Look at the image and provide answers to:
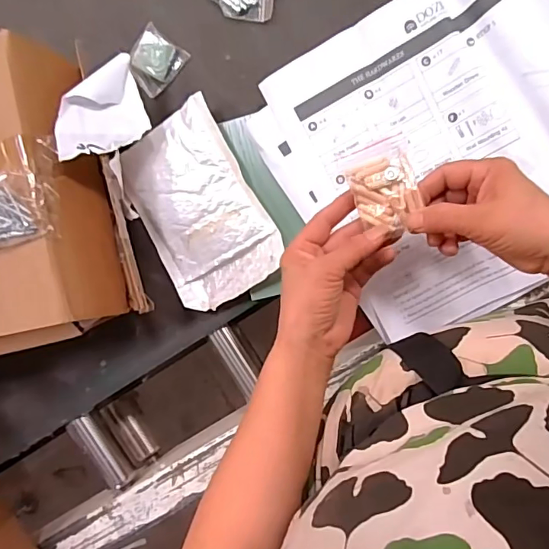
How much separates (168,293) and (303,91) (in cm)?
23.8

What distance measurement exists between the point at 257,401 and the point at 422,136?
282mm

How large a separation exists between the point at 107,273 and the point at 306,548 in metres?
0.333

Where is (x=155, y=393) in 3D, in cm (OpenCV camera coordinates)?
(-30.1, 30.5, 125.6)

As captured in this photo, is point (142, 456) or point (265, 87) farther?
point (142, 456)

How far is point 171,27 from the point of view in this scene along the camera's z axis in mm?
493

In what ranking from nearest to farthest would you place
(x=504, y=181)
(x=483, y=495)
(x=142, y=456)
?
(x=483, y=495)
(x=504, y=181)
(x=142, y=456)

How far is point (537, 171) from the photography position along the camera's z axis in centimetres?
42.3

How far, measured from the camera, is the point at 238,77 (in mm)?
486

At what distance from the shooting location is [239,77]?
1.594 feet

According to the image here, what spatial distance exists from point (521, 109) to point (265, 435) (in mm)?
357

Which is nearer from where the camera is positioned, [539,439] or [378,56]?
[539,439]

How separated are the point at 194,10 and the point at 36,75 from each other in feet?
0.513

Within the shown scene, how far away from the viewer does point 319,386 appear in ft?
1.197

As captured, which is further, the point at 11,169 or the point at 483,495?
the point at 11,169

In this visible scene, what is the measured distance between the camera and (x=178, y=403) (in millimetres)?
1285

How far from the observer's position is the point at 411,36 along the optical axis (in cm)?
43.2

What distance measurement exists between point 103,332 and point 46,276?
13.0 centimetres

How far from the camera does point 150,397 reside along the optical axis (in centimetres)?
124.8

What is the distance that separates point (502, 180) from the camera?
1.103 ft

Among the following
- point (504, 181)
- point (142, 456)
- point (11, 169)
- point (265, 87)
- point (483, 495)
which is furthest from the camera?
point (142, 456)

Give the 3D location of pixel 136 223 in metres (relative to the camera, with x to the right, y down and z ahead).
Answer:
(-0.138, -0.051, 0.509)

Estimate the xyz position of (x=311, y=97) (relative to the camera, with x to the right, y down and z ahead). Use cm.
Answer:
(3.5, -16.2, 45.3)
